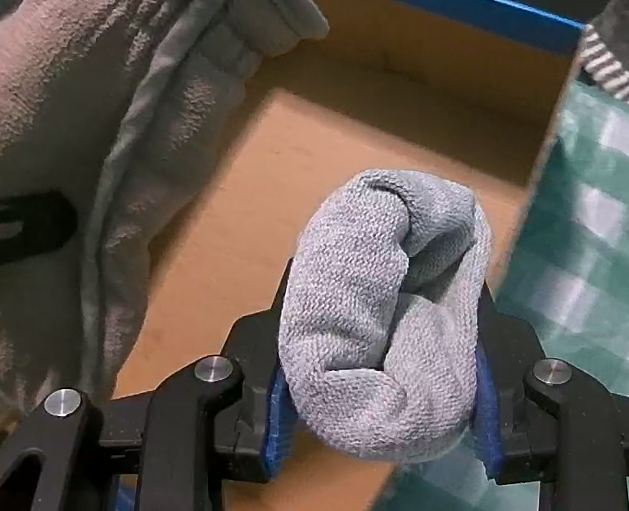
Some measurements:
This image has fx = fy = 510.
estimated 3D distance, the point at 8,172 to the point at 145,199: 0.045 m
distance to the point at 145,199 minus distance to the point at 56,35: 0.028 m
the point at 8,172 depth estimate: 0.132 m
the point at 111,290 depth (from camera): 0.158 m
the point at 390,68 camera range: 0.329 m
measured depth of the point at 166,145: 0.138 m
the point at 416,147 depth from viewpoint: 0.317 m
